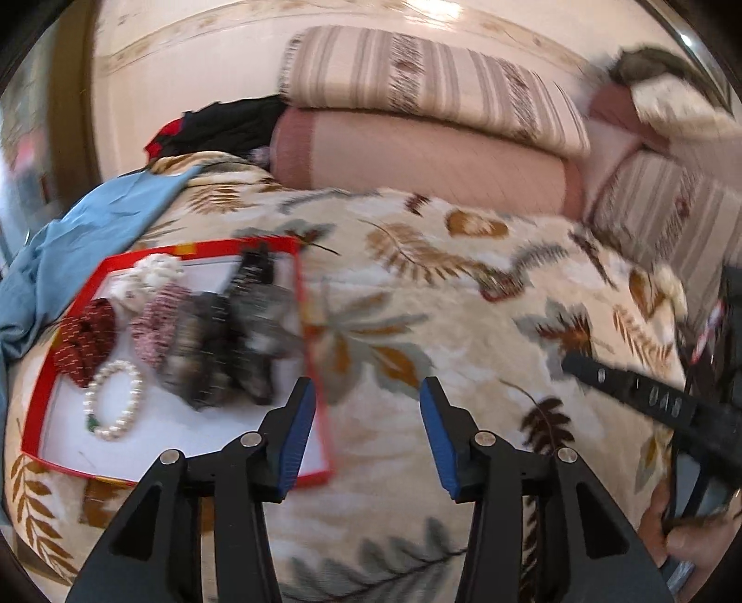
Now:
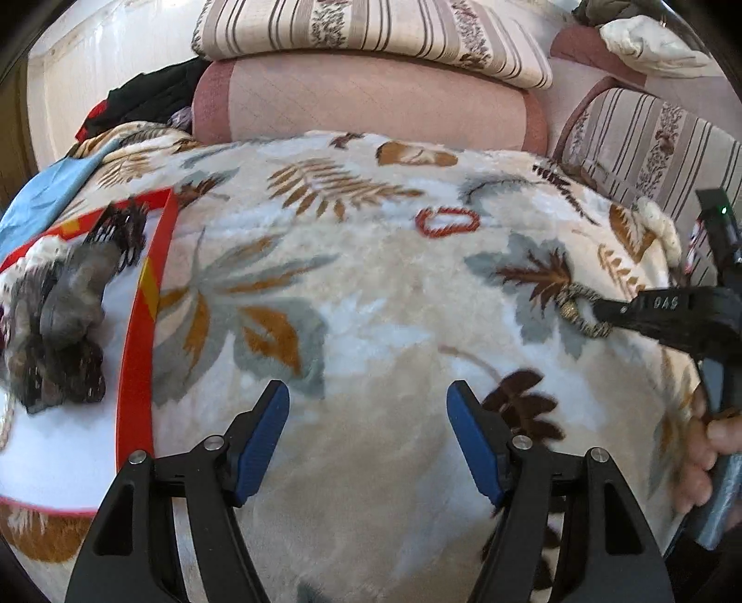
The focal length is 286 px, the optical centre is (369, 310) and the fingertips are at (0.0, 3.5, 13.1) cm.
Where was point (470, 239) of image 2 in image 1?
[518, 304]
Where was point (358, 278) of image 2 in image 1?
[448, 332]
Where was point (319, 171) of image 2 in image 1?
[405, 238]
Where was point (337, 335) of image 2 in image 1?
[439, 369]
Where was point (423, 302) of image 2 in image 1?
[489, 351]
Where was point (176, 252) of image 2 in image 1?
[305, 294]
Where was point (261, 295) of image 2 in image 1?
[384, 338]
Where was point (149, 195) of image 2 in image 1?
[269, 238]
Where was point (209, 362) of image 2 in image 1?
[355, 381]
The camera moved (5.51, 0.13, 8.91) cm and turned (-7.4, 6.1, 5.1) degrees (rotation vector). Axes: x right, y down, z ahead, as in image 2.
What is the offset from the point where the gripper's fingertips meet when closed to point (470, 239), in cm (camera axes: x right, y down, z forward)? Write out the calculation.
In image 1: (518, 304)
Lens distortion: too large to triangulate
Depth by eye ≈ 23.9 cm
Right of the camera ≈ 9.1 cm
Down from the camera ≈ -6.4 cm
From the fingertips = (right, down, depth) - fingertips = (9.1, -6.4, 23.9) - (0.0, 3.5, 13.1) = (9.1, -9.9, 10.8) cm
Would the fingertips close on that exact spot? no
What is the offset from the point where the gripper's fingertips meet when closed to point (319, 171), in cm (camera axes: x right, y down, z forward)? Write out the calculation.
In image 1: (405, 238)
Lens distortion: too large to triangulate
Depth by eye ≈ 29.7 cm
Right of the camera ≈ -5.8 cm
Down from the camera ≈ -16.0 cm
From the fingertips = (right, down, depth) - fingertips = (-5.8, -16.0, 29.7) - (0.0, 3.5, 13.1) = (-5.8, -19.5, 16.6) cm
Would the fingertips close on that exact spot? no
